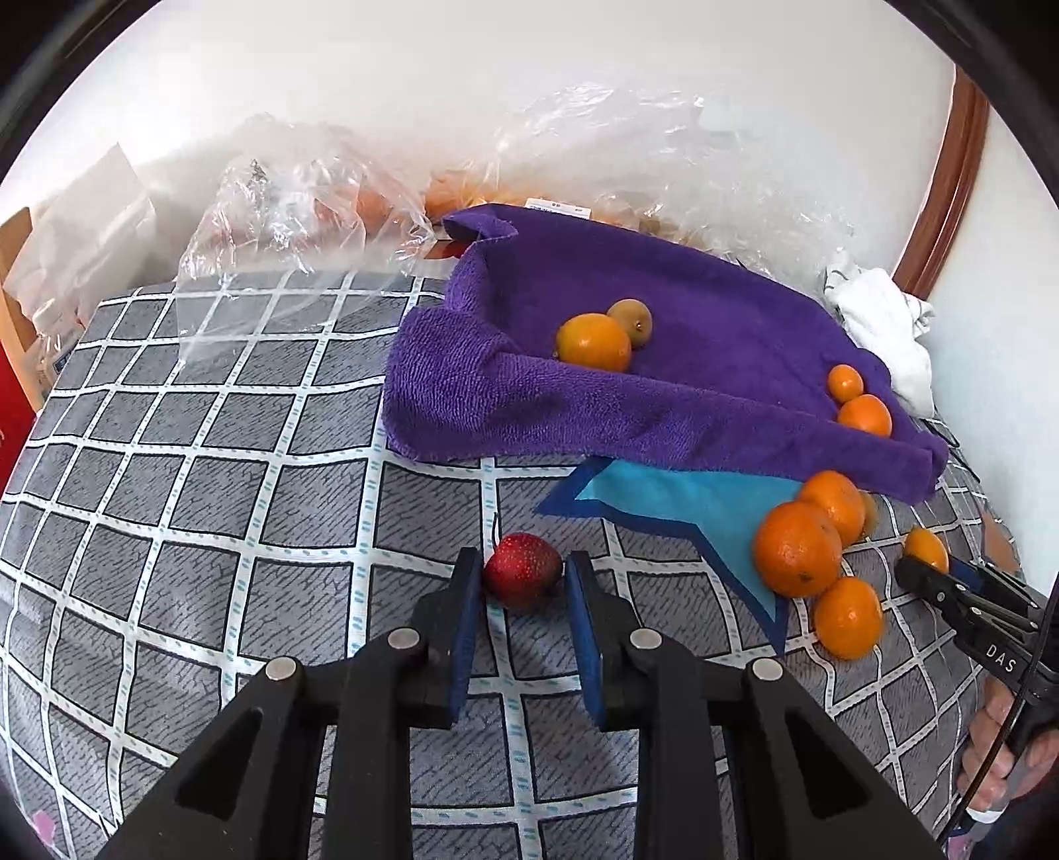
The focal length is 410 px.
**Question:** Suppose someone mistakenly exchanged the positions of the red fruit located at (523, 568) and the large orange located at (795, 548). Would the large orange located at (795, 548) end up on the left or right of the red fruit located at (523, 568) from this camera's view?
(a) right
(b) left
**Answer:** (b)

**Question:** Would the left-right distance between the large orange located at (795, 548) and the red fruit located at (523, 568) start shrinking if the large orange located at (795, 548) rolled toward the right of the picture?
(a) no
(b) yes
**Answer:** (a)

